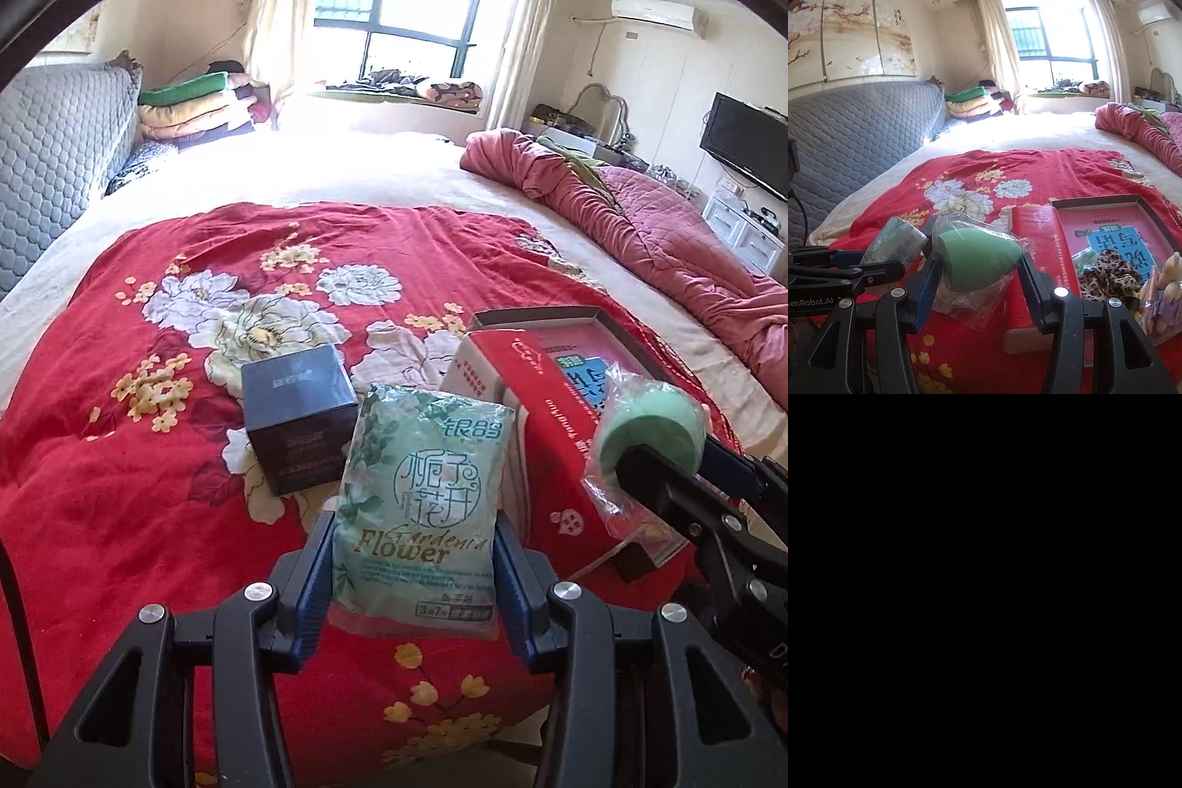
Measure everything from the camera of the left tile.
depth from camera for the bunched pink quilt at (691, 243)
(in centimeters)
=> Approx. 63.2 centimeters.
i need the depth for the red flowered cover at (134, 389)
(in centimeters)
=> Approx. 28.7 centimeters.
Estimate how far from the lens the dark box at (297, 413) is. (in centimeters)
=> Approx. 22.4 centimeters.
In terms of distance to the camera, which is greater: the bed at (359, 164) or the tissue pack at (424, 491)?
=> The bed.
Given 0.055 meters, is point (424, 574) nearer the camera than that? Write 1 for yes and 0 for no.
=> 0
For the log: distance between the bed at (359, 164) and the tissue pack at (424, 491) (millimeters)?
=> Approx. 1097 millimeters.
